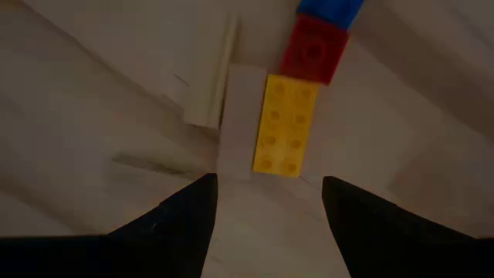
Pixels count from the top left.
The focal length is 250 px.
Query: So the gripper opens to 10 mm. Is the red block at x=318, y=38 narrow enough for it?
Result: No
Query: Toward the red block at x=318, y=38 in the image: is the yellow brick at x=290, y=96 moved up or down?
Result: Up
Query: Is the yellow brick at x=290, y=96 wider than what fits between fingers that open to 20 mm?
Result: Yes
